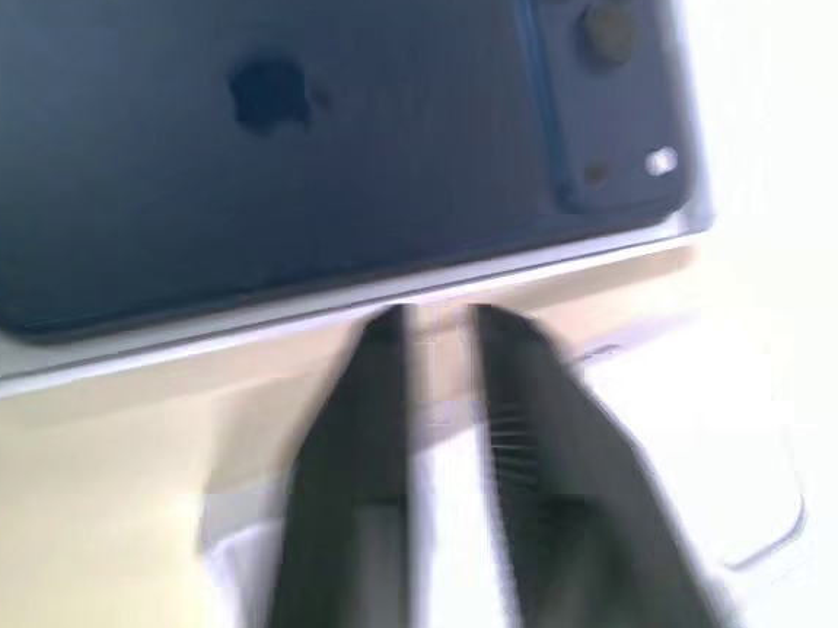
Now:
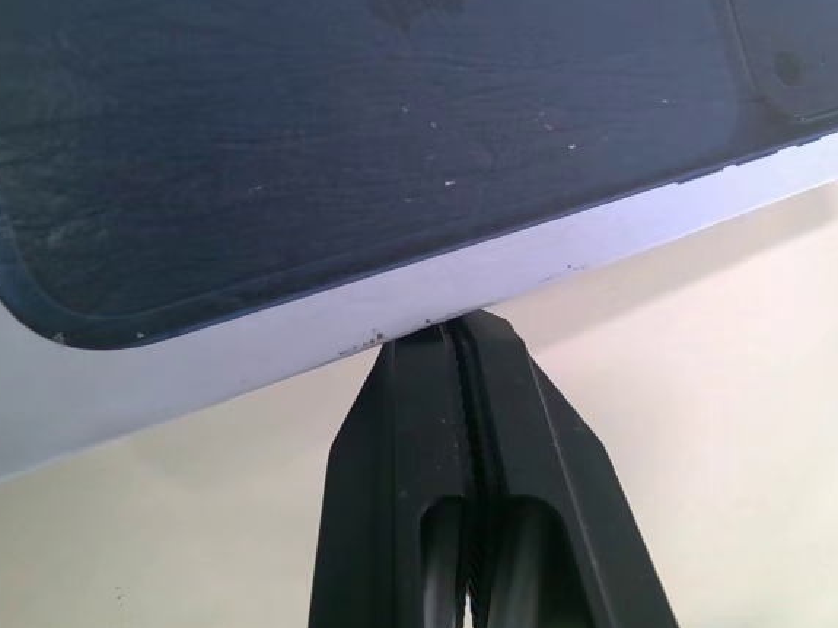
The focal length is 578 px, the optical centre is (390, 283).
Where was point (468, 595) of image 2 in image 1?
on the gripper
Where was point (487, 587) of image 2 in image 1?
on the gripper
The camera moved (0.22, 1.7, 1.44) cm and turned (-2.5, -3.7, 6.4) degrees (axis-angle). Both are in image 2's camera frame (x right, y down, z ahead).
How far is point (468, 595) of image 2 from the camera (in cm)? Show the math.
Same point in image 1: it moves with the camera, so can't triangulate
Depth by eye ~ 6.8 cm
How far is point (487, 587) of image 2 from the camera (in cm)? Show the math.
Same point in image 1: it moves with the camera, so can't triangulate
Depth by eye ~ 6.5 cm
